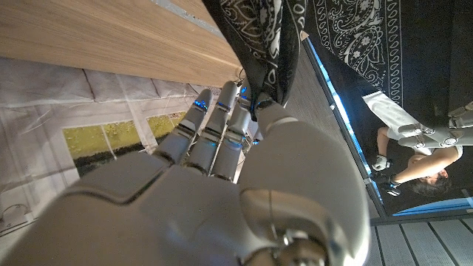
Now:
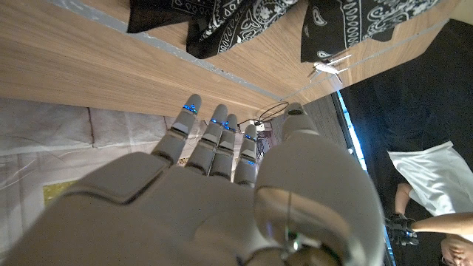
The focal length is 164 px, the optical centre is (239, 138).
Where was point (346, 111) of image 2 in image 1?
[322, 67]
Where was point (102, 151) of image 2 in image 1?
[103, 105]
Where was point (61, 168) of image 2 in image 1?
[73, 117]
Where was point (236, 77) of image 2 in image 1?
[208, 26]
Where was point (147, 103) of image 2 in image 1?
[134, 62]
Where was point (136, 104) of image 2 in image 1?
[125, 63]
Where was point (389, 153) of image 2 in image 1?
[364, 98]
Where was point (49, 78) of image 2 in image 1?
[49, 33]
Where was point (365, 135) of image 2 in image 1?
[344, 89]
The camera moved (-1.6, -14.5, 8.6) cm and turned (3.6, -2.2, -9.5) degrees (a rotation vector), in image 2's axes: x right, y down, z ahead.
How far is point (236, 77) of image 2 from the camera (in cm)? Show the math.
Same point in image 1: (208, 26)
Lens distortion: small, but non-square pixels can throw off triangulation
Depth by eye ≈ 43.2 cm
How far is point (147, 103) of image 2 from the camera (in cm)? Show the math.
Same point in image 1: (134, 62)
Lens distortion: small, but non-square pixels can throw off triangulation
Depth by eye ≈ 44.2 cm
